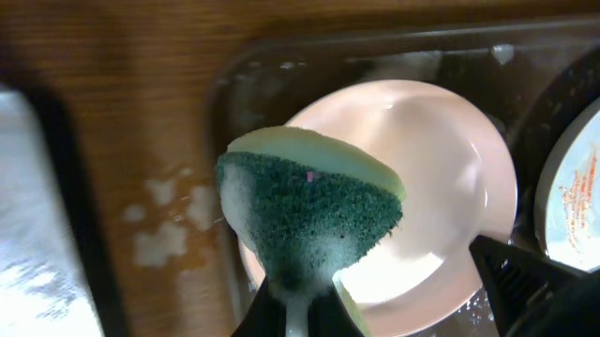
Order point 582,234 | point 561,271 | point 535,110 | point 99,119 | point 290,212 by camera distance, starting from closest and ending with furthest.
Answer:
point 290,212
point 561,271
point 99,119
point 535,110
point 582,234

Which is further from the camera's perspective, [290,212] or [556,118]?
[556,118]

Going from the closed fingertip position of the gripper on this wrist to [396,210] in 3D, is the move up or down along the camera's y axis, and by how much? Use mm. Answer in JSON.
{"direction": "up", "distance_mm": 23}

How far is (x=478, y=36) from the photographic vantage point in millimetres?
193

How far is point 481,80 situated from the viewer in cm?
20.2

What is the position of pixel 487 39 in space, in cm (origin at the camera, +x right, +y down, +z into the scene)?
(12.1, -8.4, 19.5)

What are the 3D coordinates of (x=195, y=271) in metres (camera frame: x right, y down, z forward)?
(-0.077, 0.076, 0.223)

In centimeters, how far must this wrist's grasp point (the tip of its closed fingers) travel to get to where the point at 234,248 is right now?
13.4

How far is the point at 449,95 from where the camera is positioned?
0.622 ft

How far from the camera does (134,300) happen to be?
22.4 cm

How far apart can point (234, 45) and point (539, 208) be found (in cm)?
25.0

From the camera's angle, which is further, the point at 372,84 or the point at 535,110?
the point at 535,110

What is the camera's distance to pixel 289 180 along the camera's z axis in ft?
0.241

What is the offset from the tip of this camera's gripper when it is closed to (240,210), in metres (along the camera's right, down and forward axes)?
(-0.015, -0.023, -0.014)

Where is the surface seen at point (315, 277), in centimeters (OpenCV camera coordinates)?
(0.4, 2.8, 7.7)

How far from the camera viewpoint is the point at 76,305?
21.6 centimetres

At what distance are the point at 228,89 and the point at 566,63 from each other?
0.228m

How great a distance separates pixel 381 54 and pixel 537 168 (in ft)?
0.484

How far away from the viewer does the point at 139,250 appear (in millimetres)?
214

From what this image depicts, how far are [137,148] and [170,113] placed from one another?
0.104 feet

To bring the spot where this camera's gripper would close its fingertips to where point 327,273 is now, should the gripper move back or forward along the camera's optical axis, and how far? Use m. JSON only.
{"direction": "back", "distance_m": 0.018}

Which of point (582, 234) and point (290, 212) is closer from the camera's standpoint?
point (290, 212)

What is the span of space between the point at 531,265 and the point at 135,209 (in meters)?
0.256

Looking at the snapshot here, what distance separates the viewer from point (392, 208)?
0.260 feet

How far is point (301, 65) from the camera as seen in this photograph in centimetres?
18.9

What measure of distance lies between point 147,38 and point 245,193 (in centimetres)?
15.4

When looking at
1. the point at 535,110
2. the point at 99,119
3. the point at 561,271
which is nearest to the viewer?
the point at 561,271
